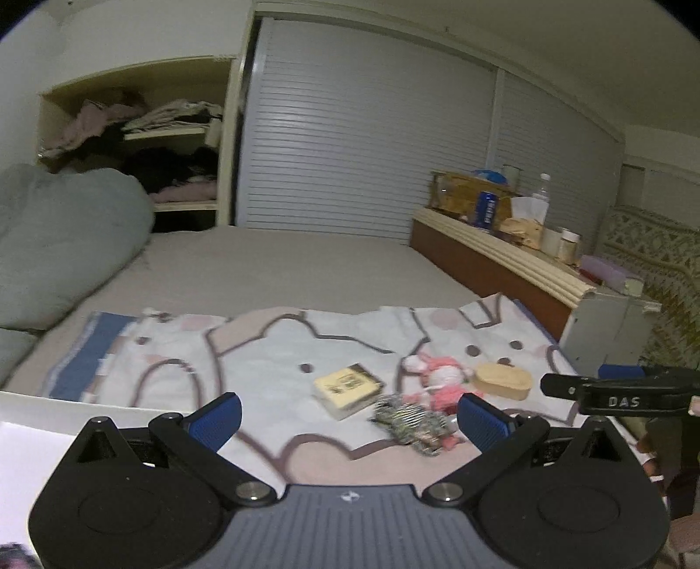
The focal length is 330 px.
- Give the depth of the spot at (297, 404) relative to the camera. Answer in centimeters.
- 36.5cm
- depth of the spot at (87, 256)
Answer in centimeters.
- 54.2cm
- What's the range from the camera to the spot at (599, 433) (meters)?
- 0.072m
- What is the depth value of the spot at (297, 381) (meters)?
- 0.400m
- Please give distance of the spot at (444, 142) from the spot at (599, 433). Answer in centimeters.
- 121.2cm
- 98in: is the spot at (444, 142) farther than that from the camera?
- no
